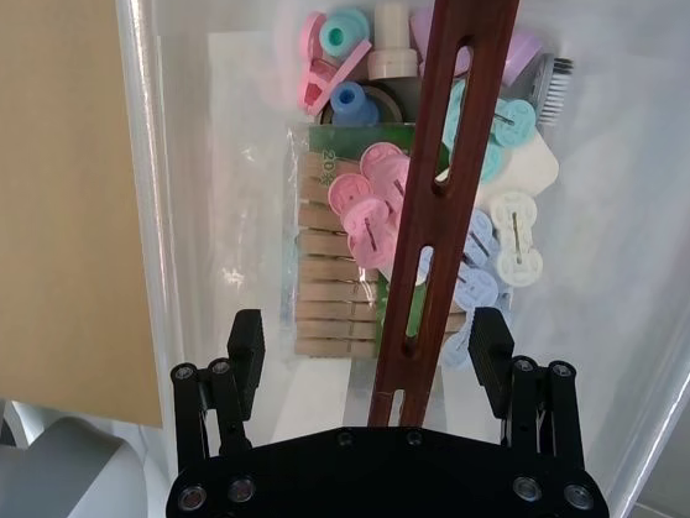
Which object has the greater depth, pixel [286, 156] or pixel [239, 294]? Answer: Pixel [239, 294]
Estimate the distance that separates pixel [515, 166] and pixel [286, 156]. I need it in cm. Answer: Around 14.4 cm
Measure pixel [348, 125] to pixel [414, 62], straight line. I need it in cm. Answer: Around 5.2 cm
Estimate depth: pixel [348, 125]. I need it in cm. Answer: Around 29.5 cm
